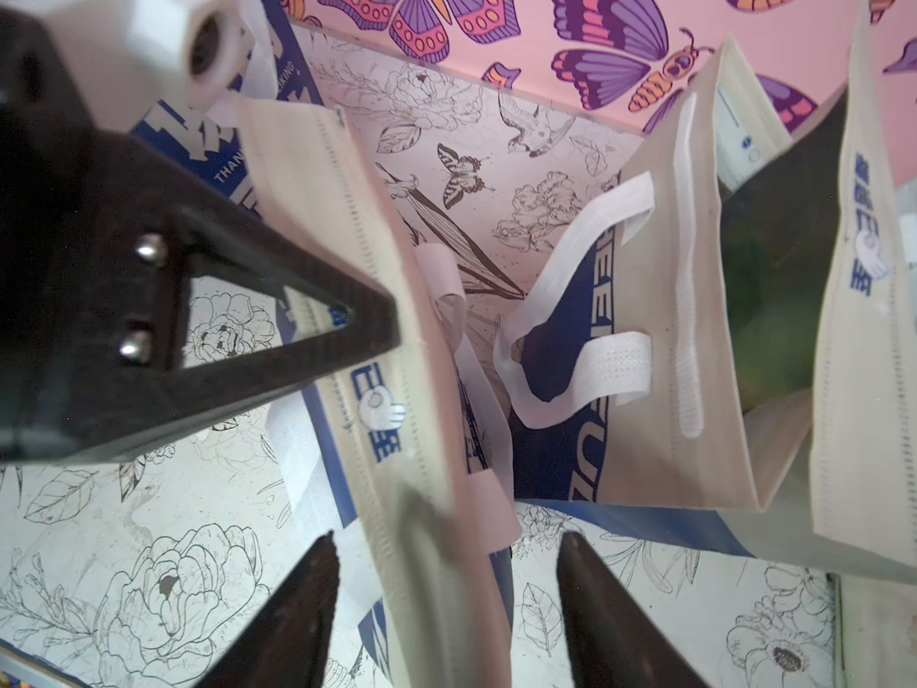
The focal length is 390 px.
Input: Estimate the left/right move needed to align the gripper with the bag at column 718, row 282. In m, please.
Output: 0.091m right
Input: To aim straight at the bag at column 718, row 282, how far up or down in the tool frame should the gripper travel, in m?
Output: 0.045m up
Input: How far back from the lens is the bag at column 718, row 282, in m?
Output: 0.131m
